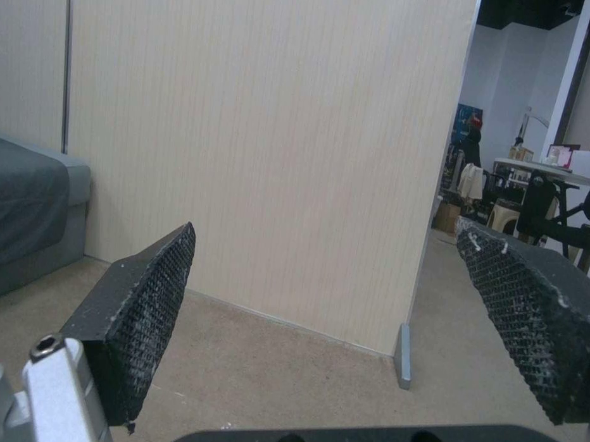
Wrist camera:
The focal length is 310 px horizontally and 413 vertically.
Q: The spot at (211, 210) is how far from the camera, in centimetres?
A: 106.3
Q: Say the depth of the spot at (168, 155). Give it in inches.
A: 41.4
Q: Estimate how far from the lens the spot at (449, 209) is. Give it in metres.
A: 3.365
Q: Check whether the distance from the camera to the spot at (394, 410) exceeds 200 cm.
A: Nope.
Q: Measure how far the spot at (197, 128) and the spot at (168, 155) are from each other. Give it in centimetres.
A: 13.1
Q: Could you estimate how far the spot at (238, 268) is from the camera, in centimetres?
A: 108.7
